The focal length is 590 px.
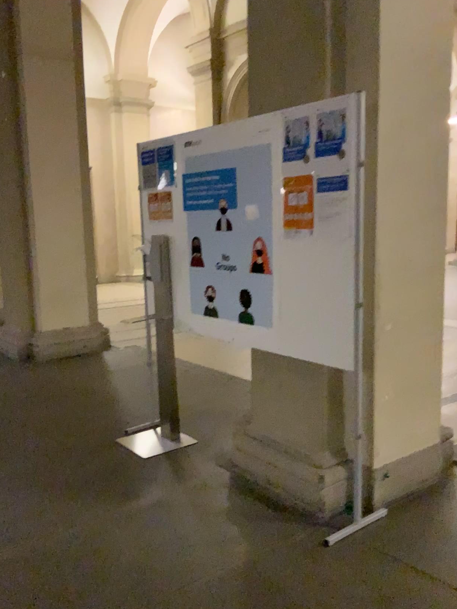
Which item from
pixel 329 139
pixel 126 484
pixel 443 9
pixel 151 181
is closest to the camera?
pixel 329 139

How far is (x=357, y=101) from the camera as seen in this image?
261 centimetres

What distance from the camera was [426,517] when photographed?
111 inches

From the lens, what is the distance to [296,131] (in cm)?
277

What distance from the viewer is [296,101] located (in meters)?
2.85

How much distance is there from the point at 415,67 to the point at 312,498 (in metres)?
2.10

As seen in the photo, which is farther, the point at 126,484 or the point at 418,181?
the point at 126,484

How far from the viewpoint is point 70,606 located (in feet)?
7.20

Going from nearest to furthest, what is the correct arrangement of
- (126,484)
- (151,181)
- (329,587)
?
(329,587)
(126,484)
(151,181)

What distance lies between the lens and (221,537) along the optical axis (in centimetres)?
267

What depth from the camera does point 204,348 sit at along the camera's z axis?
4.84m

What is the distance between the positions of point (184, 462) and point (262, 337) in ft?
3.20

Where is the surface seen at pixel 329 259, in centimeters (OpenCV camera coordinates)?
(46, -21, 269)

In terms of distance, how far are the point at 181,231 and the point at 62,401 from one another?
6.33 ft

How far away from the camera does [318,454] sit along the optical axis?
2.91 meters

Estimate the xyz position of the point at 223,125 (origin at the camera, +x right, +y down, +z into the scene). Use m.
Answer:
(-0.03, -0.98, 3.23)

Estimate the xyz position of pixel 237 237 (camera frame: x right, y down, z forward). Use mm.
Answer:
(50, -363, 3182)

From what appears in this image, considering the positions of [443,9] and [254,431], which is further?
[254,431]

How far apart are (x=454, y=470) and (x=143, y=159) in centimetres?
263

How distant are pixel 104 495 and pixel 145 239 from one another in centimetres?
160

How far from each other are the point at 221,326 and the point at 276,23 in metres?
1.59

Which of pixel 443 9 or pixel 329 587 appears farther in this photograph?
pixel 443 9

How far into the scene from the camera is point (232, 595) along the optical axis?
7.36 feet
